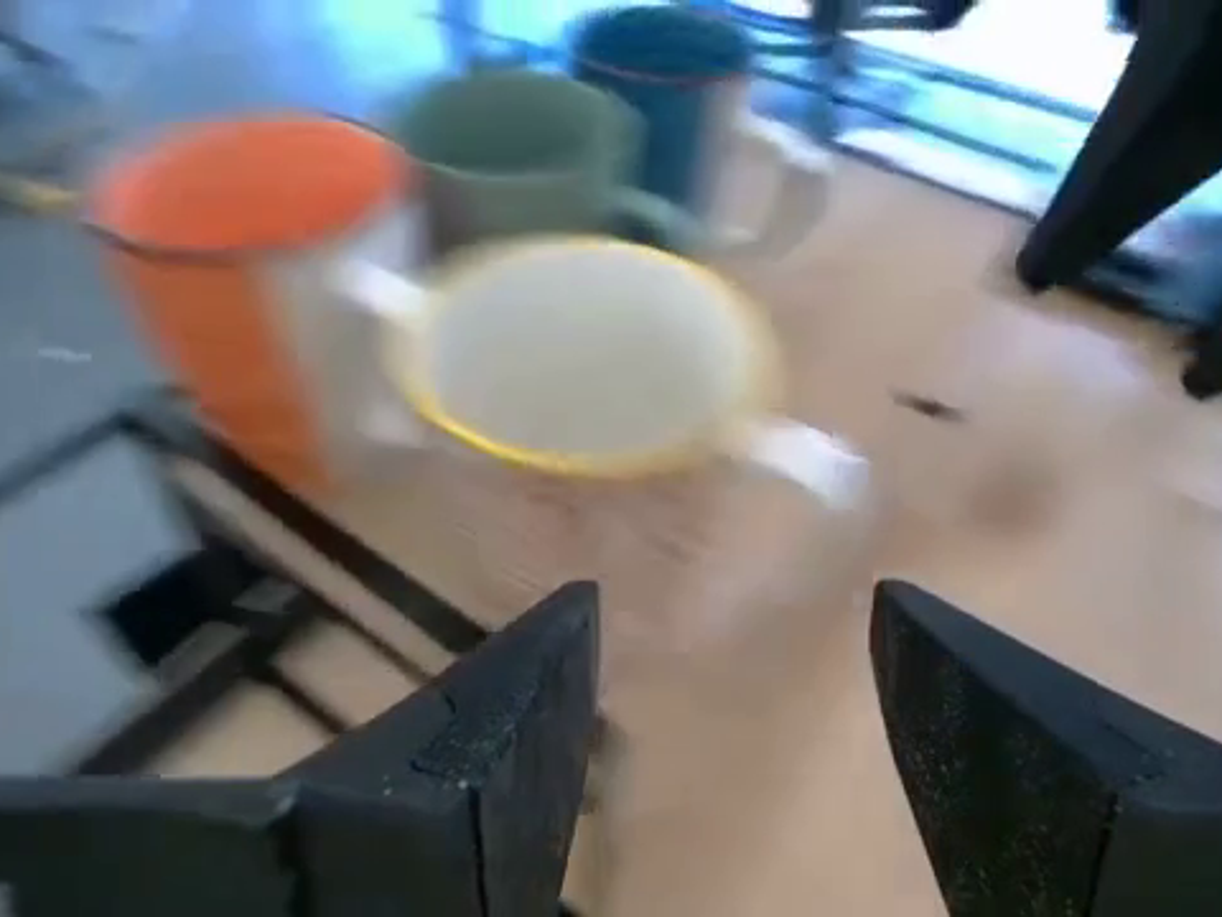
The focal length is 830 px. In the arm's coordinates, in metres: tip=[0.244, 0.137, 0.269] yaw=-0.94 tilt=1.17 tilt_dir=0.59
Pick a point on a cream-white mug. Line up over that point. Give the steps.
Cream-white mug: at (538, 304)
Where the gripper would land: below the picture
Gap right in the picture: about -0.039 m
Gap up in the picture: about 0.121 m
Picture right, in the arm's axes = (cos(yaw), sin(yaw)) = (cos(-0.94), sin(-0.94)) = (0.590, -0.808)
Picture up, in the arm's axes = (-sin(yaw), cos(yaw)) = (0.808, 0.590)
Move = gap right * picture right + gap up * picture up = -0.039 * (0.590, -0.808) + 0.121 * (0.808, 0.590) = (0.075, 0.103) m
New position = tip + move = (0.244, 0.137) + (0.075, 0.103) = (0.319, 0.240) m
Distance to move = sqrt(0.075^2 + 0.103^2) = 0.127 m
Lined up to begin with (within 0.02 m)? 0.127 >= 0.02, so no
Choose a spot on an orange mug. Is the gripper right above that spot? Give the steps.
Orange mug: at (232, 212)
Where the gripper would land: below the picture
Gap right in the picture: about -0.142 m
Gap up in the picture: about 0.178 m
Picture right, in the arm's axes = (cos(yaw), sin(yaw)) = (cos(-0.94), sin(-0.94)) = (0.590, -0.808)
Picture up, in the arm's axes = (-sin(yaw), cos(yaw)) = (0.808, 0.590)
Move = gap right * picture right + gap up * picture up = -0.142 * (0.590, -0.808) + 0.178 * (0.808, 0.590) = (0.060, 0.220) m
New position = tip + move = (0.244, 0.137) + (0.060, 0.220) = (0.304, 0.357) m
Distance to move = sqrt(0.060^2 + 0.220^2) = 0.228 m
Lined up (within 0.02 m)? 0.228 >= 0.02, so no
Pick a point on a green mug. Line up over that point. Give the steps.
Green mug: at (523, 141)
Where the gripper would land: below the picture
Gap right in the picture: about -0.059 m
Gap up in the picture: about 0.258 m
Picture right, in the arm's axes = (cos(yaw), sin(yaw)) = (cos(-0.94), sin(-0.94)) = (0.590, -0.808)
Picture up, in the arm's axes = (-sin(yaw), cos(yaw)) = (0.808, 0.590)
Move = gap right * picture right + gap up * picture up = -0.059 * (0.590, -0.808) + 0.258 * (0.808, 0.590) = (0.174, 0.200) m
New position = tip + move = (0.244, 0.137) + (0.174, 0.200) = (0.418, 0.337) m
Distance to move = sqrt(0.174^2 + 0.200^2) = 0.265 m
Lined up to begin with (within 0.02 m)? 0.265 >= 0.02, so no
